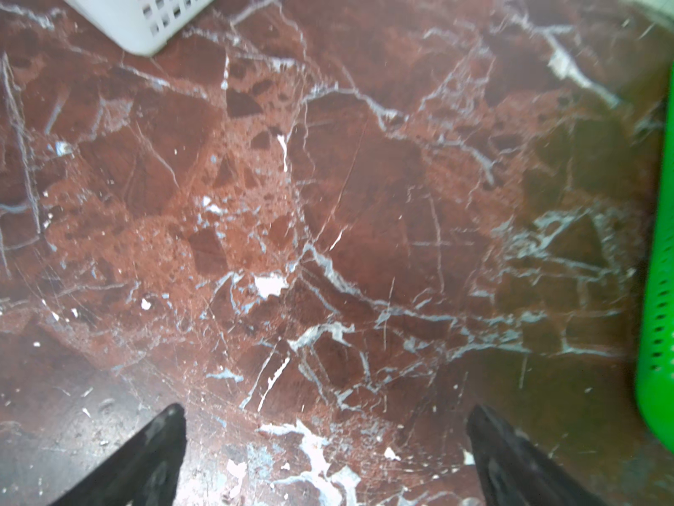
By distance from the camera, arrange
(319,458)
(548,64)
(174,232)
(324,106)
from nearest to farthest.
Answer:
(319,458)
(174,232)
(324,106)
(548,64)

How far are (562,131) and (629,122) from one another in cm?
5.9

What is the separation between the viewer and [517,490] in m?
0.073

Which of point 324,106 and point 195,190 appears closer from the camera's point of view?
point 195,190

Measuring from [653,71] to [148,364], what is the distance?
444mm

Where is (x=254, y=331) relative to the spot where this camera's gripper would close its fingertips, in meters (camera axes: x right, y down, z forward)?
(-0.047, -0.005, 0.083)

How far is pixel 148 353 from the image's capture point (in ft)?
0.552

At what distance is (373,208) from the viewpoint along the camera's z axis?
20.4cm

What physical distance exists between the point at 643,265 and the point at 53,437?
1.295 ft

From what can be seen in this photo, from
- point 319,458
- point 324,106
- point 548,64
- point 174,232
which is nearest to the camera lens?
point 319,458

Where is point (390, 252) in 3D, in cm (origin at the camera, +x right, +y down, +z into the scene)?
(3.6, 0.0, 19.8)

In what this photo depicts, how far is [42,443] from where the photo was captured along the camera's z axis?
15.2 centimetres

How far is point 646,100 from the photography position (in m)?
0.248

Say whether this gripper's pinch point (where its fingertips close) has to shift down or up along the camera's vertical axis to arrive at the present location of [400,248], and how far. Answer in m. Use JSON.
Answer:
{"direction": "up", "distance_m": 0.054}

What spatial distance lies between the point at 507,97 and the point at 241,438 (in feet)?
0.986

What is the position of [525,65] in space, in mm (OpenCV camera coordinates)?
(156, -146, 246)

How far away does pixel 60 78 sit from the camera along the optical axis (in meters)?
0.204

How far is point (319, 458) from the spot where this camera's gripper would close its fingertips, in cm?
9.4

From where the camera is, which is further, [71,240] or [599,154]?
[599,154]

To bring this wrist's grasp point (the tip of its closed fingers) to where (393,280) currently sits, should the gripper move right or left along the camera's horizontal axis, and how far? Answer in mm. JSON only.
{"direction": "right", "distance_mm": 43}

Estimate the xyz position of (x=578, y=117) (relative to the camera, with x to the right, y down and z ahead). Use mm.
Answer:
(193, -102, 238)

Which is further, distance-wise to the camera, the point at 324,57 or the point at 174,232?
the point at 324,57

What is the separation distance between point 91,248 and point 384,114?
22.4 centimetres

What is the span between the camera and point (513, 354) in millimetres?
190

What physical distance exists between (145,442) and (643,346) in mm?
269

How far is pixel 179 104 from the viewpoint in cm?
20.8

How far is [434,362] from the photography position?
184 millimetres
